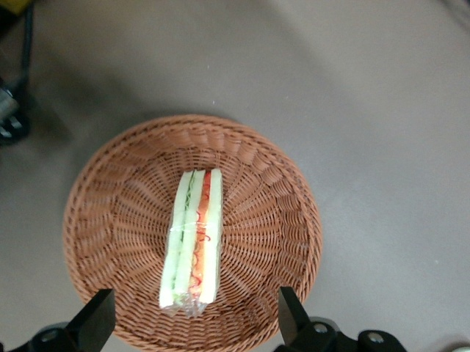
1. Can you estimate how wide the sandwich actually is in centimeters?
5.2
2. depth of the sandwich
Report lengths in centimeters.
27.4
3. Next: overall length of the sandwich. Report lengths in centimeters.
15.3
